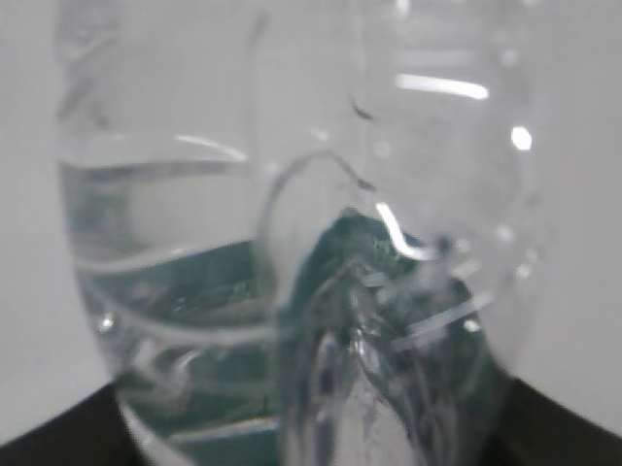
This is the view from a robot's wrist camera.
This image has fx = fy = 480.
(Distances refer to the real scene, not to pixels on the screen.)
The direct distance between the point at (60, 169) and the point at (20, 45) works out to 71 millimeters.
The point at (50, 109) lies at a distance from the point at (43, 221) of about 66 millimeters.
In this image, the depth of the point at (41, 348) is roughly 279 millimeters.
The point at (50, 109) lies at roughly 283 millimeters from the camera.
The camera is separated from the point at (60, 169) by 290 millimeters.
From the viewpoint of this photo, the point at (5, 163) is 253 millimeters away.
The camera's distance to the point at (25, 380) comes out to 268 millimeters.
